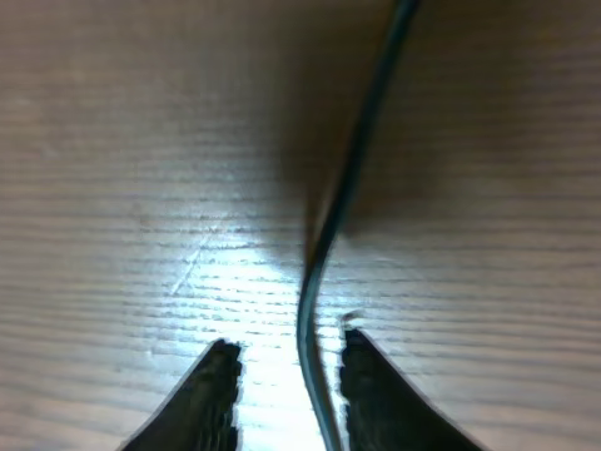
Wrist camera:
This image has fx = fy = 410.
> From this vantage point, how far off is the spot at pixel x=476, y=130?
around 4.5 in
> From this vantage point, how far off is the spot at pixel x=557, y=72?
around 4.3 in
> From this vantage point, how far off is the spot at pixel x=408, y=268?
around 4.9 in
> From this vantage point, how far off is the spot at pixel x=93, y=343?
around 5.5 in
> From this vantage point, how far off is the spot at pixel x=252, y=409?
around 5.6 in
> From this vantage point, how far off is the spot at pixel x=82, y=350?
around 5.5 in
